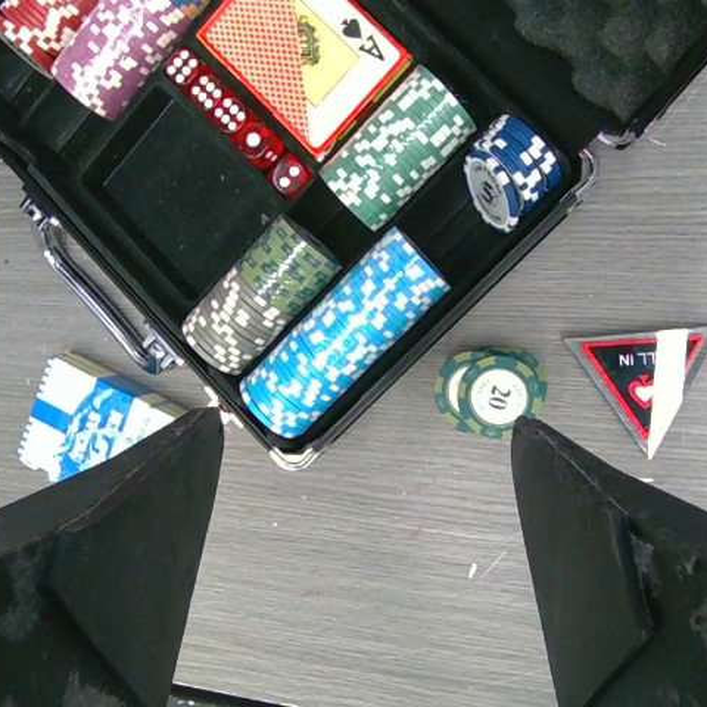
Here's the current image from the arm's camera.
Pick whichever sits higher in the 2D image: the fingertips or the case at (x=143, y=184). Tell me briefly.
The case at (x=143, y=184) is higher in the 2D image.
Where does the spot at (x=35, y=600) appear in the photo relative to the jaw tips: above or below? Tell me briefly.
The spot at (x=35, y=600) appears below the jaw tips in the photo.
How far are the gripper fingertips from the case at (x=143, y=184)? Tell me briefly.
The gap is 26.3 centimeters.
